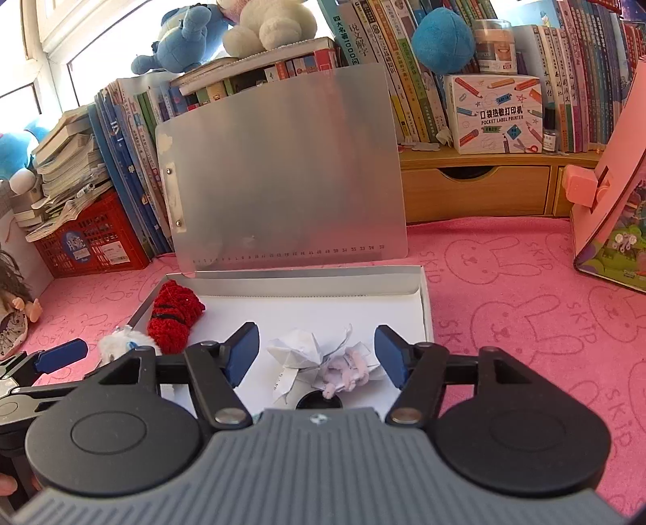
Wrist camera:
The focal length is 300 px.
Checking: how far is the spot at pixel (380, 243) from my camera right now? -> 34.1 centimetres
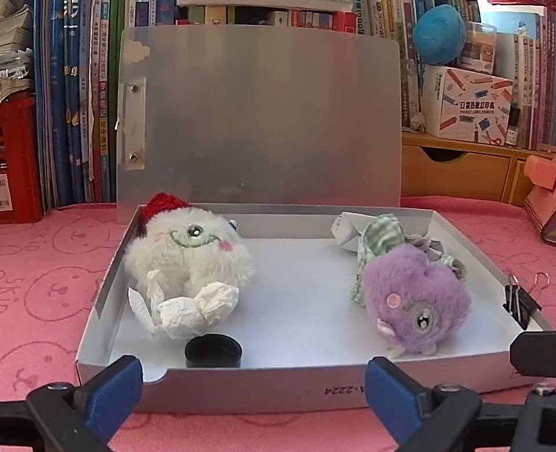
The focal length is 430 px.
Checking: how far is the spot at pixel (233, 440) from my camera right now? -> 20.4 centimetres
